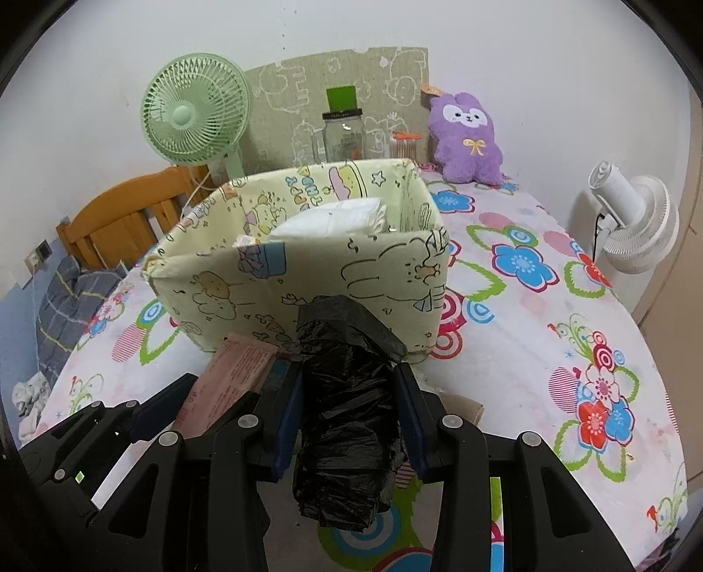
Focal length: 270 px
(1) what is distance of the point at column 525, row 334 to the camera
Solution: 184 millimeters
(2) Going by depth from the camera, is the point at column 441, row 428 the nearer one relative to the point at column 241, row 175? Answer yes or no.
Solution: yes
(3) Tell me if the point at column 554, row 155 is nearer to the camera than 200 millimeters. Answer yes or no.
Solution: no
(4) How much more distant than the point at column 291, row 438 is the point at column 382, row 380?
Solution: 29 millimeters
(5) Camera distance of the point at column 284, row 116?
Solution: 493 millimeters
